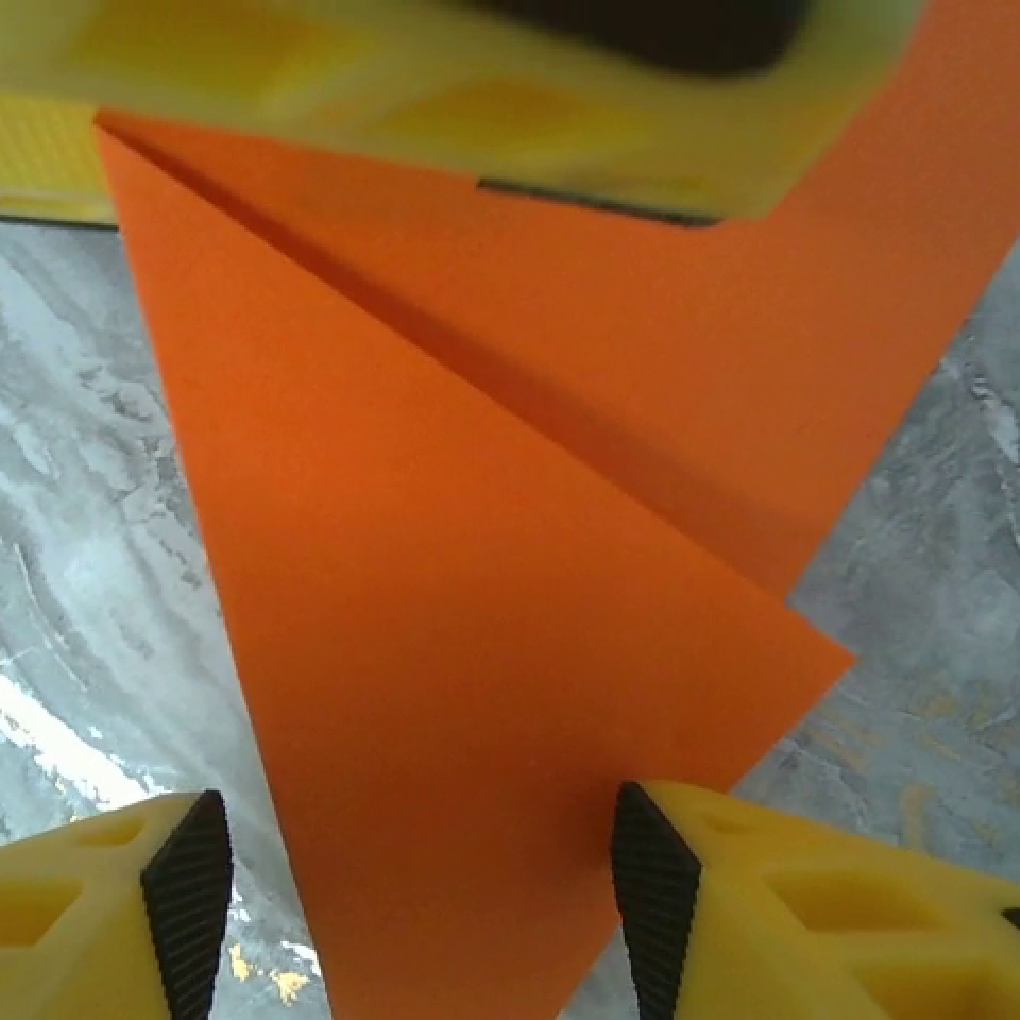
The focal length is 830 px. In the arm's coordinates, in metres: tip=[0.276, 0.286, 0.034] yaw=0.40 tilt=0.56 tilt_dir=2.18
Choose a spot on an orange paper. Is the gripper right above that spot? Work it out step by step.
Orange paper: pixel (734, 366)
Spot straight below the gripper: (435, 797)
Error right in the picture ≈ 0.040 m
Error up in the picture ≈ 0.054 m
Picture right, in the arm's axes = (cos(yaw), sin(yaw)) = (cos(0.40), sin(0.40)) = (0.921, 0.389)
Picture up, in the arm's axes = (-sin(yaw), cos(yaw)) = (-0.389, 0.921)
Move = error right × picture right + error up × picture up = 0.040 × (0.921, 0.389) + 0.054 × (-0.389, 0.921) = (0.016, 0.065) m
Goal = tip + move = (0.276, 0.286) + (0.016, 0.065) = (0.292, 0.351) m
Distance to move = √(0.016² + 0.065²) = 0.067 m
Lined up (within 0.02 m)? 0.067 ≥ 0.02, so no
